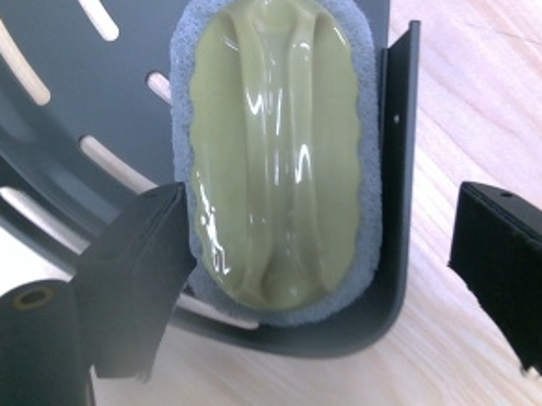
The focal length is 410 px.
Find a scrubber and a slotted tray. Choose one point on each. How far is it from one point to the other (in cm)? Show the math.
Scrubber: at (279, 147), depth ≈ 13.7 cm
Slotted tray: at (13, 136), depth ≈ 17.2 cm
Gap across the image ≈ 11.5 cm
Depth gap = 17.2 - 13.7 = 3.5 cm
Distance = √(gap across the image² + depth gap²) = √(11.5² + 3.5²) = 12.0 cm
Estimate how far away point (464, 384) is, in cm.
19.3
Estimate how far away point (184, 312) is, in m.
0.163
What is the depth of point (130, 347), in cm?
6.9
